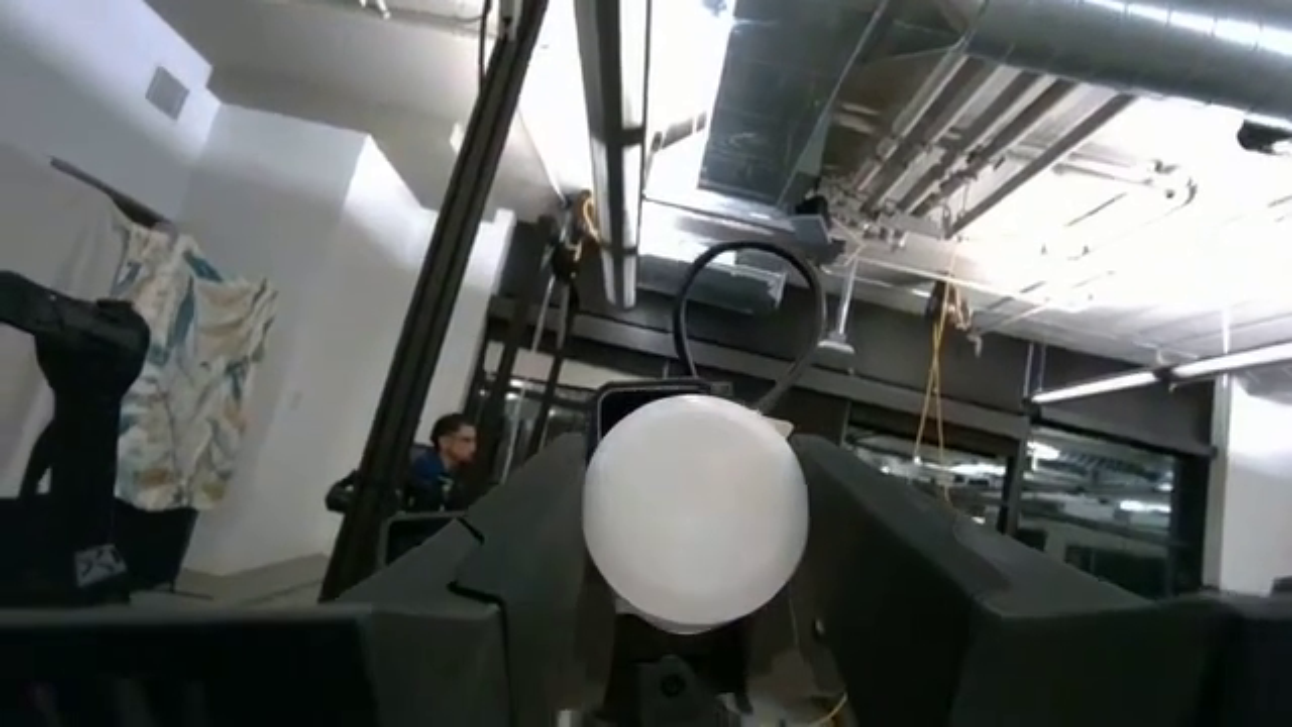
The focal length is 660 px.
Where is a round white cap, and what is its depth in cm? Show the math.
Pixel: (693, 485)
Endpoints: (658, 401), (731, 619)
Span in the image = √((731 − 658)² + (619 − 401)²) = 230 px
Actual span ≈ 3.5 cm
Depth = focal length × actual span / span in the image = 660 × 3.5 / 230 = 10.0 cm
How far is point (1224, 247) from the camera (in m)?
3.195
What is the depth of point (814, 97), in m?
2.619
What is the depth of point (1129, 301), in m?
3.839
